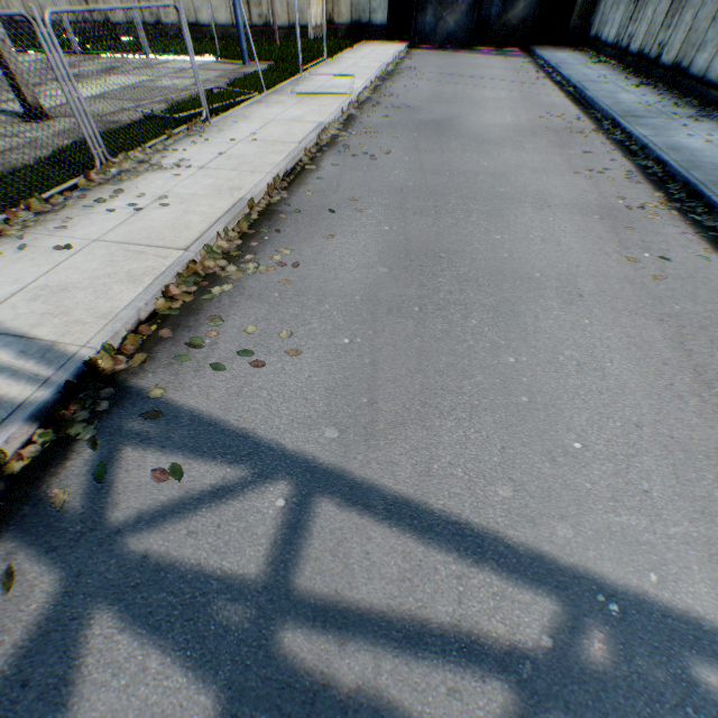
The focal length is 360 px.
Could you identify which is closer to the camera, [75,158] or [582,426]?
[582,426]

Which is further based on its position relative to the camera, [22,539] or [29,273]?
[29,273]

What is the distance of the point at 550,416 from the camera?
316cm

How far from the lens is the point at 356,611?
2160 mm

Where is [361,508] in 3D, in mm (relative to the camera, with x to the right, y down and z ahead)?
(20, 1081, 2592)

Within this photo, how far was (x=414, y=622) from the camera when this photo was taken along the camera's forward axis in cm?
213

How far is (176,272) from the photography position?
441cm

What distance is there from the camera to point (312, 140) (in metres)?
8.42

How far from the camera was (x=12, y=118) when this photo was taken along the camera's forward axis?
370 inches

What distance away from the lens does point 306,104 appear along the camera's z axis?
35.2 feet

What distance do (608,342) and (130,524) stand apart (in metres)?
4.66

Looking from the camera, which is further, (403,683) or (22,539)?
(22,539)

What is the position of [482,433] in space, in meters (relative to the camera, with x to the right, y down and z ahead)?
(1.05, 0.63, 3.04)

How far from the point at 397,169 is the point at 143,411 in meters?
6.72

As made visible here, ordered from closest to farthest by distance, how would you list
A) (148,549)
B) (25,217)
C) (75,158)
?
(148,549)
(25,217)
(75,158)

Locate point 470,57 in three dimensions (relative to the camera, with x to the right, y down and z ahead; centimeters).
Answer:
(624, -1685, 2008)

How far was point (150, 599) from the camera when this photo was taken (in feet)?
7.21

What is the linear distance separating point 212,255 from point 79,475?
10.6 feet

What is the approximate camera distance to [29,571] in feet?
7.54

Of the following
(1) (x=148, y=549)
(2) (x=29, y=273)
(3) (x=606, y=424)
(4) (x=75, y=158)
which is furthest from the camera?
(4) (x=75, y=158)

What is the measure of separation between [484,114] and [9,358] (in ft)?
41.5

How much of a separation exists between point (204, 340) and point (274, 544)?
2.28 meters

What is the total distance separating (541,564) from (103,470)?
323 cm
